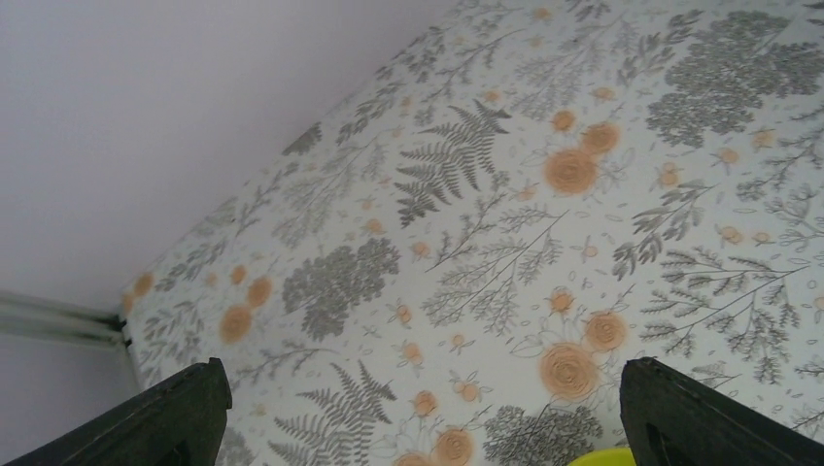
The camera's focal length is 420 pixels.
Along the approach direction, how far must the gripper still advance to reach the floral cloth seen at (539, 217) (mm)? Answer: About 270 millimeters.
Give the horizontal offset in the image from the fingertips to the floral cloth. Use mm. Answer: From here, 105 millimeters right.
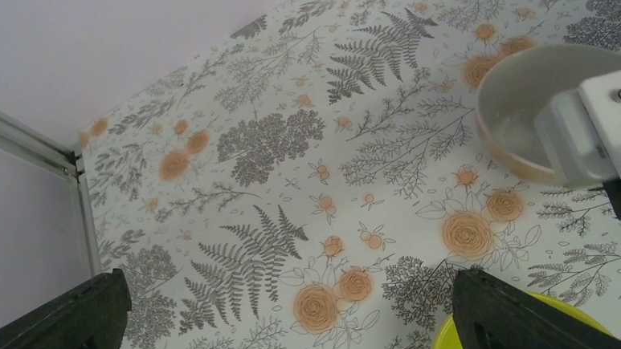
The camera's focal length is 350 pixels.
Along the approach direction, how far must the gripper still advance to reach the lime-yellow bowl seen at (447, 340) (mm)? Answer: About 91 millimeters.
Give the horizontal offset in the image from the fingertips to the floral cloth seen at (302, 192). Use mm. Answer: From here, 16 millimeters right.
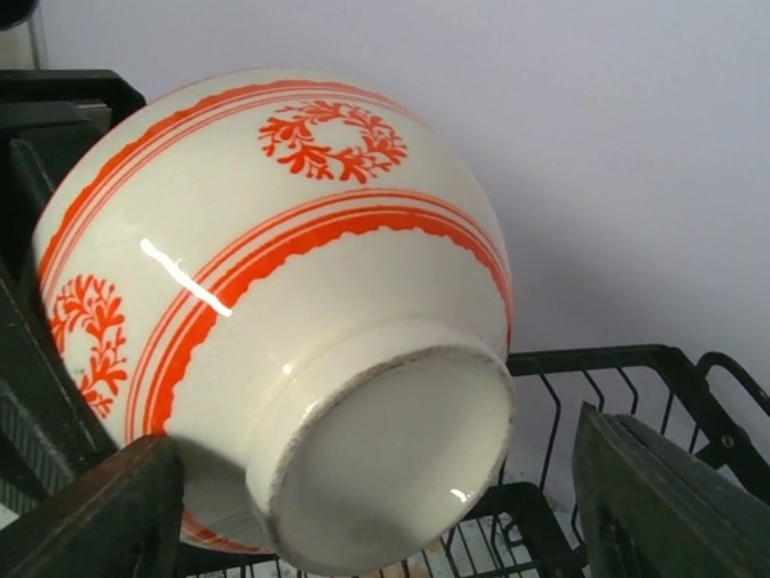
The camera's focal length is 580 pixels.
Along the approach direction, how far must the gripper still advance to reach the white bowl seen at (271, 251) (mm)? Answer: About 7 millimeters.
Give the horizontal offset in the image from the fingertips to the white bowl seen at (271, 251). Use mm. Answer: From here, 16 millimeters left.
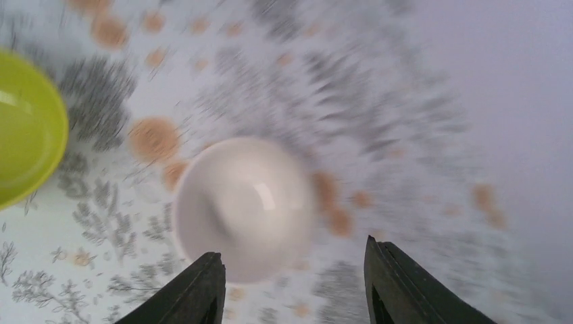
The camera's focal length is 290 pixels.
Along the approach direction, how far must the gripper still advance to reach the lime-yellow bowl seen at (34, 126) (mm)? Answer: About 133 millimeters.
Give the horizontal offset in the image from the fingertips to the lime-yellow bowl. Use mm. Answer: From here, 198 millimeters left.
